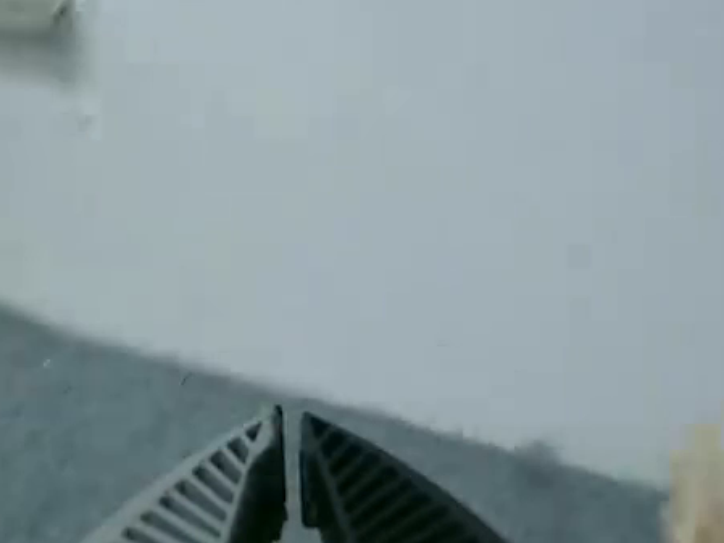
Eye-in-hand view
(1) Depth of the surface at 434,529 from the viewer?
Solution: 8.8cm.
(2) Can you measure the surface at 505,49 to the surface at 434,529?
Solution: Straight line: 35.6cm.
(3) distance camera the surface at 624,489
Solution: Its depth is about 49.0cm.
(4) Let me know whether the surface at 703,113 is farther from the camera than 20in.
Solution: Nope.
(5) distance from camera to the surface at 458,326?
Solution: I'd estimate 47.0cm.
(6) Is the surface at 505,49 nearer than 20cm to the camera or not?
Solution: Nope.
